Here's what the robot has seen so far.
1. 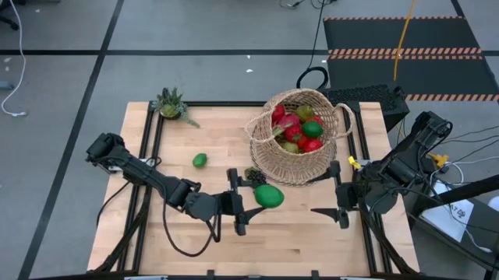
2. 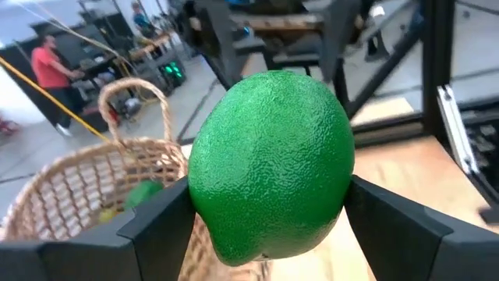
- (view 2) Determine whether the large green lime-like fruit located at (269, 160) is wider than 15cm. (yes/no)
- no
